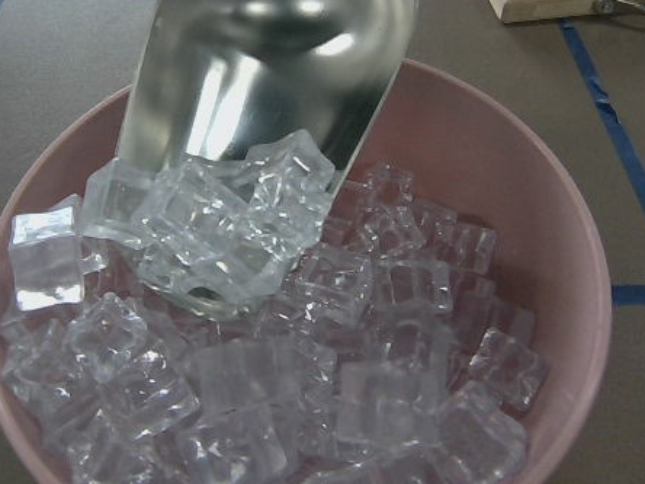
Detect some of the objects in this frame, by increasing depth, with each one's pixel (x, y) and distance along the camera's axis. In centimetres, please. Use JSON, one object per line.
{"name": "clear ice cube", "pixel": [385, 404], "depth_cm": 20.4}
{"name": "clear ice cube", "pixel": [236, 374], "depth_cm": 21.1}
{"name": "clear ice cube", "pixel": [111, 333], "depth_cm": 21.3}
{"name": "clear ice cube", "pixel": [115, 191], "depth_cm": 22.1}
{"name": "clear ice cube", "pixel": [44, 247], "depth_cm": 22.1}
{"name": "clear ice cube", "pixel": [503, 362], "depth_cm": 22.6}
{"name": "clear ice cube", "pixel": [336, 284], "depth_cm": 25.5}
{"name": "clear ice cube", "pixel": [413, 281], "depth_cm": 25.6}
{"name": "clear ice cube", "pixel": [391, 185], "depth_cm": 29.8}

